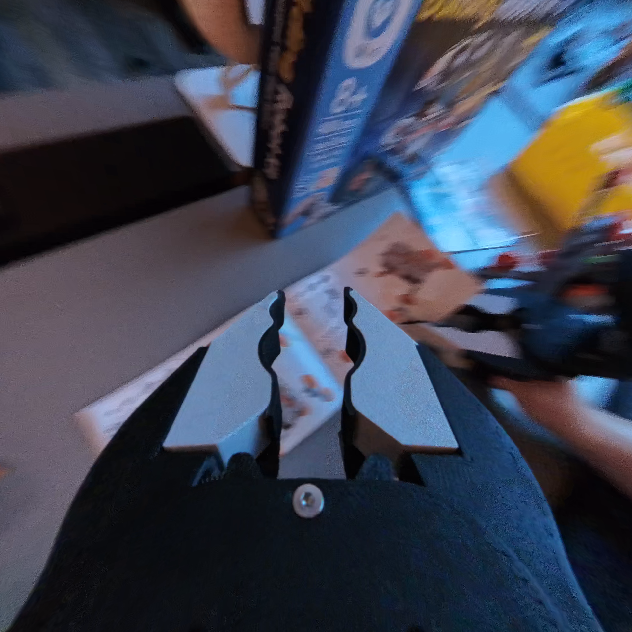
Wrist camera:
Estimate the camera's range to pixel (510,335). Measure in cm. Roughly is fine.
27 cm
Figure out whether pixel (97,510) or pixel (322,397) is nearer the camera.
pixel (97,510)
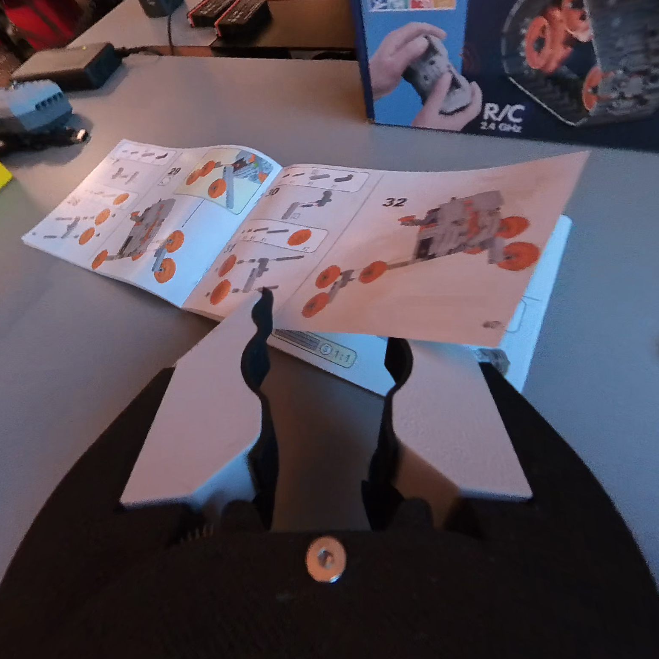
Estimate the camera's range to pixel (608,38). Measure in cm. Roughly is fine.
15 cm
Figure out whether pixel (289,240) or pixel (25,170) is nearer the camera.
pixel (289,240)
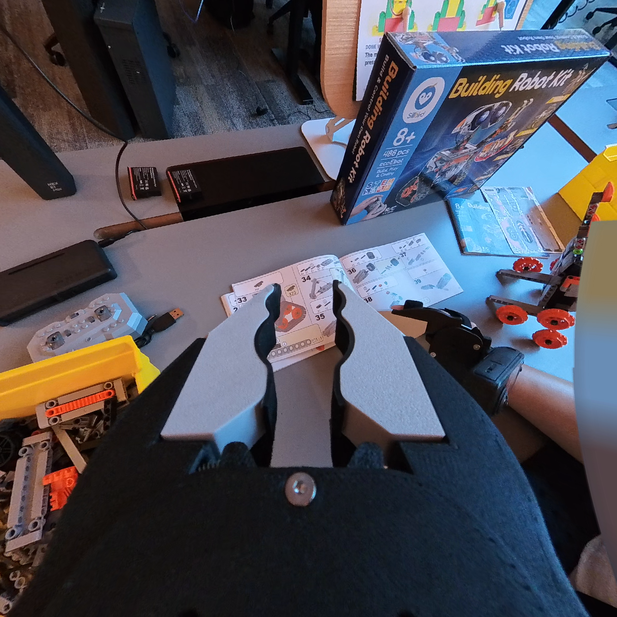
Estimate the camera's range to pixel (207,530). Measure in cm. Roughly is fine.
4 cm
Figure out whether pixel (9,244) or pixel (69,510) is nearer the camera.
pixel (69,510)
